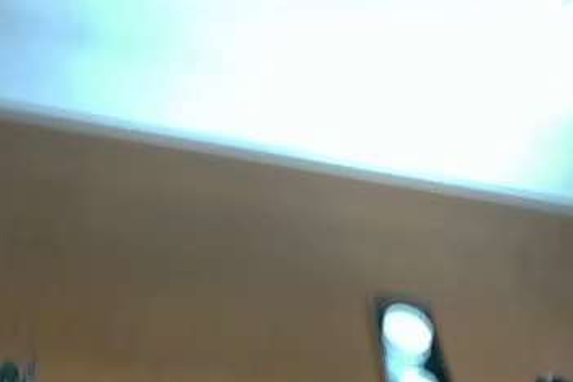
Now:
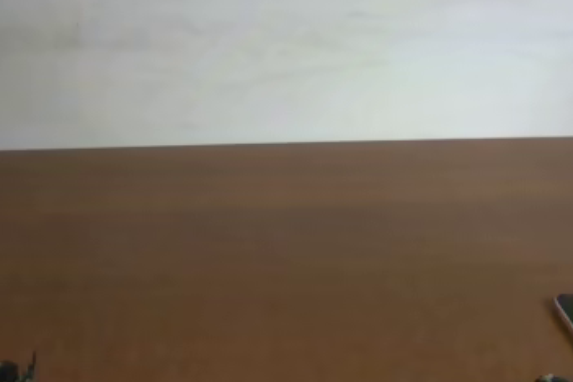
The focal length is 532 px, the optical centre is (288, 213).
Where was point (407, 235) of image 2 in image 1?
[294, 236]
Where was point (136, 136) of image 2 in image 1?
[110, 114]
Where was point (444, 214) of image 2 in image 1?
[324, 224]
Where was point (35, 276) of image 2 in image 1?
[32, 219]
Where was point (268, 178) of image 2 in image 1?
[207, 171]
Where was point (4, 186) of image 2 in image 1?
[3, 139]
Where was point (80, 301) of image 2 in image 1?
[65, 243]
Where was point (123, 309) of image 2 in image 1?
[94, 254]
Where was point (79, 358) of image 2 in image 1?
[64, 282]
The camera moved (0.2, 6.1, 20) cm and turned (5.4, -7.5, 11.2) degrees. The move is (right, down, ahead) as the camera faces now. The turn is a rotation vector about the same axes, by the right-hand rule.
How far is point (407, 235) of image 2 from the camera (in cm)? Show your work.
Match in image 1: (294, 236)
Lens distortion: small
Corrected for the turn = (294, 236) rotated by (-5.4, 7.5, -11.2) degrees = (374, 278)
Disparity in y = 278 - 235 = 43 px
Pixels from centre = 278 - 213 = 65 px
Depth = (focal length * move down - pixels from centre * move ahead) / disparity = (532 * 6.1 - 65 * 20) / 43 = (3245.2 - 1300) / 43 = 1945.2 / 43 = 45.2 cm
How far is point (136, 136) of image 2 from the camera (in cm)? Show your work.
Match in image 1: (110, 114)
Lens distortion: small
Corrected for the turn = (110, 114) rotated by (-5.4, 7.5, -11.2) degrees = (175, 195)
Disparity in y = 195 - 136 = 59 px
Pixels from centre = 195 - 213 = -18 px
Depth = (focal length * move down - pixels from centre * move ahead) / disparity = (532 * 6.1 - (-18) * 20) / 59 = (3245.2 - (-360)) / 59 = 3605.2 / 59 = 61.1 cm
